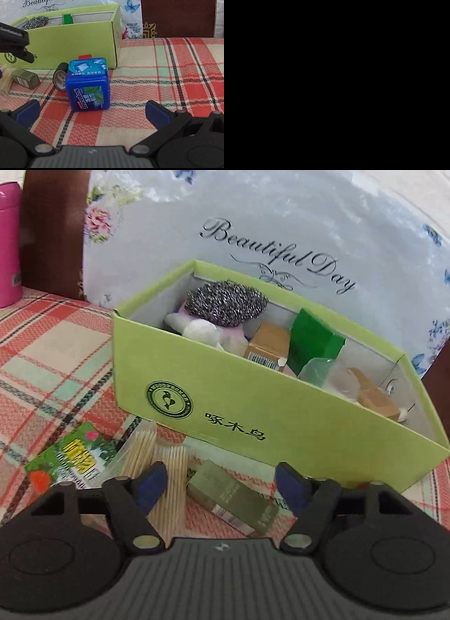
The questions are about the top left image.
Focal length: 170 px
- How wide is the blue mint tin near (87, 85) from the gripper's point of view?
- Somewhere near 5.3 cm.
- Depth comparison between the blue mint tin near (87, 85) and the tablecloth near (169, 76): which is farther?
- The tablecloth is further.
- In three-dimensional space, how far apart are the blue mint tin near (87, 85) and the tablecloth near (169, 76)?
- It's about 14.7 cm.
